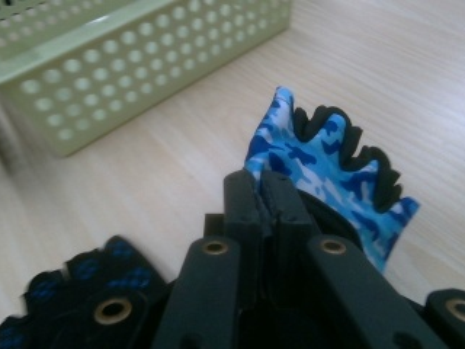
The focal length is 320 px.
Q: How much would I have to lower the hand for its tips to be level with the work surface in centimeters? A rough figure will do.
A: 9 cm
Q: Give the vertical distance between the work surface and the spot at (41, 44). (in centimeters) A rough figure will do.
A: 0 cm
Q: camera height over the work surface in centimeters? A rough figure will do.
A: 19 cm
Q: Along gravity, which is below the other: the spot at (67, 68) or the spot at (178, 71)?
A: the spot at (178, 71)
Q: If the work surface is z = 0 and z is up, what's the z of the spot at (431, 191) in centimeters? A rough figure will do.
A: 0 cm
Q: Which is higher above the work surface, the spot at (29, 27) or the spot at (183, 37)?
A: the spot at (183, 37)
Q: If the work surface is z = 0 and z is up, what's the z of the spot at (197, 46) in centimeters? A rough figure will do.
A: 4 cm
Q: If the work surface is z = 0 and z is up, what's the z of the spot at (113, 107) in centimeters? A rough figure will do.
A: 2 cm
